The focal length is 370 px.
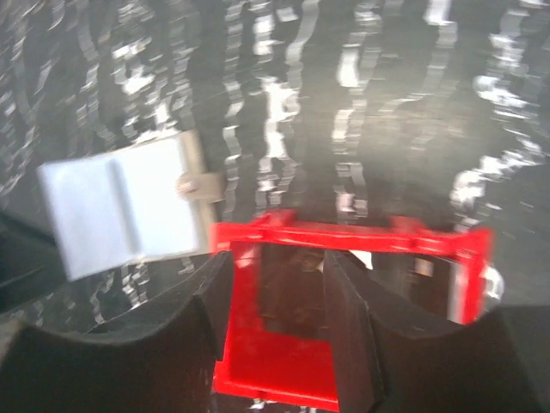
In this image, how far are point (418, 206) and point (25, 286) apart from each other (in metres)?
0.304

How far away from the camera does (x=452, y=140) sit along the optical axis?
0.271 metres

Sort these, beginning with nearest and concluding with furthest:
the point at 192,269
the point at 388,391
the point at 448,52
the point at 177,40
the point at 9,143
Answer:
the point at 388,391
the point at 448,52
the point at 177,40
the point at 192,269
the point at 9,143

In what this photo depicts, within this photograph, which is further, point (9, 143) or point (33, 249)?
point (9, 143)

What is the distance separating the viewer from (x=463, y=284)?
0.239 meters

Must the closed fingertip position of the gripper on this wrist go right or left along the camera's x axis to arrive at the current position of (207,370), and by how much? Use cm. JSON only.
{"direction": "left", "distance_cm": 2.2}

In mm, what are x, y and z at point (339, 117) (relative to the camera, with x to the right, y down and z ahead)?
(49, -69, 288)

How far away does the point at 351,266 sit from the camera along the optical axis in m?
0.119

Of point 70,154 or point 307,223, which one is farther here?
point 70,154

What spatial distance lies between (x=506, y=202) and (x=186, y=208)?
24.9 cm

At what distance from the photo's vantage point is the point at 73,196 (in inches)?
13.71

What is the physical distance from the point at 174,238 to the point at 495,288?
0.855 ft

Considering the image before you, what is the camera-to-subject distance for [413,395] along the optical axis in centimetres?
6.1

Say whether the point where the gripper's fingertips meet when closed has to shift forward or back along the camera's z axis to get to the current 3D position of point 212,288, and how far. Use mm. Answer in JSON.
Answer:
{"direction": "back", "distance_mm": 29}

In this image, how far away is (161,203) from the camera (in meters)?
0.318

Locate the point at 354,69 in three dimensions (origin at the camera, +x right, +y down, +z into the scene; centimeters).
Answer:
(6.0, -10.3, 28.0)

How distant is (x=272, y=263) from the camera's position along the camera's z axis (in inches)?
11.93

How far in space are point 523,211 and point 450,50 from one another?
0.128 metres

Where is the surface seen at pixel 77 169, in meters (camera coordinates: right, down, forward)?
(-0.182, -0.034, 0.346)

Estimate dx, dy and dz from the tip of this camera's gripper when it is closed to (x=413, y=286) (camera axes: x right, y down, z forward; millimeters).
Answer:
(102, 39, 126)

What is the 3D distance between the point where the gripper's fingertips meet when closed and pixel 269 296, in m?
0.175

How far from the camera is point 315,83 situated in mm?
288

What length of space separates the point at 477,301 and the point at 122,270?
300 mm

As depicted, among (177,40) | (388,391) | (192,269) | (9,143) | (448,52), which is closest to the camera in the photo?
(388,391)

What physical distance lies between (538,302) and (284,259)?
19.5 centimetres

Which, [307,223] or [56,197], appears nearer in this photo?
[307,223]

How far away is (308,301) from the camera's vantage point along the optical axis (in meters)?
0.305
